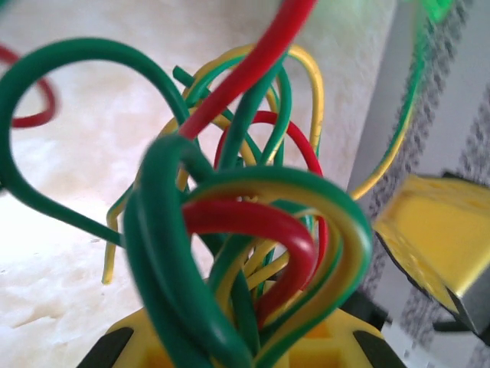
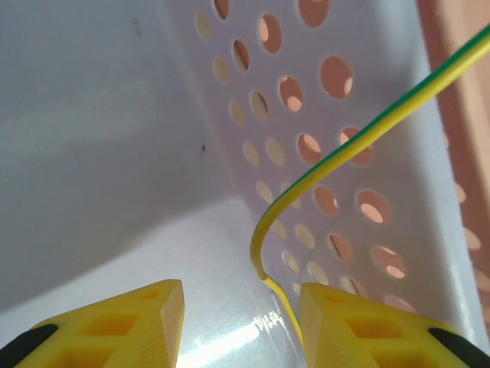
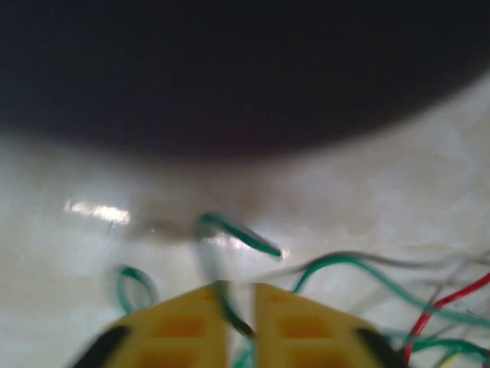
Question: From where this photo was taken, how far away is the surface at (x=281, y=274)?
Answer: That's 12.1 cm.

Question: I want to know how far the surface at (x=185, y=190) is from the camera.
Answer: 10.1 cm.

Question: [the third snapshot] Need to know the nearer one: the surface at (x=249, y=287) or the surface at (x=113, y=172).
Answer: The surface at (x=113, y=172) sits closer.

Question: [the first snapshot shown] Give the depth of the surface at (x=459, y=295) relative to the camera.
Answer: It's about 11.2 cm away.

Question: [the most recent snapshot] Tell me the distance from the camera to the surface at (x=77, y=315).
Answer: 11.4 cm, roughly.

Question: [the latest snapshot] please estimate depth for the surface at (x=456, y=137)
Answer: It's 10.9 cm away.

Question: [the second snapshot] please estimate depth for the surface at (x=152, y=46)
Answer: It's 11.0 cm away.

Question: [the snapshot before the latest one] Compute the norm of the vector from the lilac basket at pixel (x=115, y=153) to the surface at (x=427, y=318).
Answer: Looks like 10.5 cm.

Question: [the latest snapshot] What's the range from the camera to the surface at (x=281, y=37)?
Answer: Approximately 8.8 cm.

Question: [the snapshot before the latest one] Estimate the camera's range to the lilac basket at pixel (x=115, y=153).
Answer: Estimated at 10.7 cm.

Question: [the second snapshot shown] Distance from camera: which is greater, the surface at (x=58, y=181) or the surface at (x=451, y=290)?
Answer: The surface at (x=58, y=181), by depth.

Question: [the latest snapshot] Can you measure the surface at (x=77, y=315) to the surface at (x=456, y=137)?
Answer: Roughly 15.6 cm.

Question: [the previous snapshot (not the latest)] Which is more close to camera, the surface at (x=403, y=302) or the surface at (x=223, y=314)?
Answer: The surface at (x=403, y=302), it seems.

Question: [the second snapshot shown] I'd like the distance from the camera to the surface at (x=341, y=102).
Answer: The depth is 6.4 cm.

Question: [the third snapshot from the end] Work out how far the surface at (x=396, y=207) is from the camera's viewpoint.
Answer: Estimated at 12.1 cm.

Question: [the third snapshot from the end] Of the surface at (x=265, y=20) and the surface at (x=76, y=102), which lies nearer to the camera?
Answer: That's the surface at (x=76, y=102).

